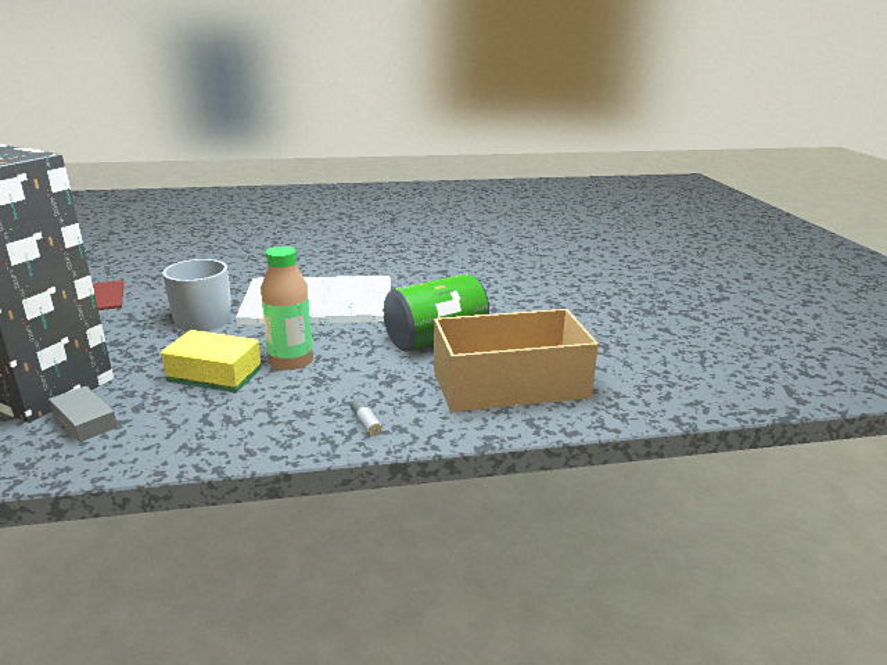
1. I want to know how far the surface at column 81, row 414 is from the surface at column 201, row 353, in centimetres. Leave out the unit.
13
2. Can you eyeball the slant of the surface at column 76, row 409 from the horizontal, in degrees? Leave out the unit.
0
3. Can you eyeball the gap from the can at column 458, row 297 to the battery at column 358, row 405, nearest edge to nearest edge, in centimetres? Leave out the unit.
11
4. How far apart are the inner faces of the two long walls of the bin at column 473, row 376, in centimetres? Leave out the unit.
8
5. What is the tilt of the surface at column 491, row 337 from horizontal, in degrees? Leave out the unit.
90
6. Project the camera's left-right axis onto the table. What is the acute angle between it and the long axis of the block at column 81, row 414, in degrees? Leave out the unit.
43
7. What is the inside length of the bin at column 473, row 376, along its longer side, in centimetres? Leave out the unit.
15
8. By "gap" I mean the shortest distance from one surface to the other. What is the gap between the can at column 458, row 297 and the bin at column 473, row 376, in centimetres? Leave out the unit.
3
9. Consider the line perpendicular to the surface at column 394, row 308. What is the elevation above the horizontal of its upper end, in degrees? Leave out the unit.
0
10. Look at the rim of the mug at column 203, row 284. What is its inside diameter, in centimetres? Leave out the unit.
7
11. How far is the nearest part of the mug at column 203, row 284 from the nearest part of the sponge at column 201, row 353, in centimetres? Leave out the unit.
7
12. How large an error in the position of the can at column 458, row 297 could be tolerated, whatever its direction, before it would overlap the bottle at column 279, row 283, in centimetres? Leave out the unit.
9
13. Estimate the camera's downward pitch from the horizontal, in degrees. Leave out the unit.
26
